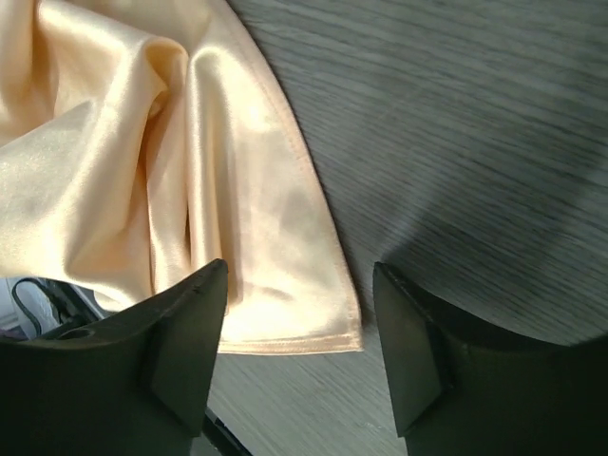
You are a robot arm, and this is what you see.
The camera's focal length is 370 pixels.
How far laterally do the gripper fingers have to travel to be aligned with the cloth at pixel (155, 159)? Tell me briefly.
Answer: It comes to 7.5 cm to the left.
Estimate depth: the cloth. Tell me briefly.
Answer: The camera is 19.1 cm from the cloth.
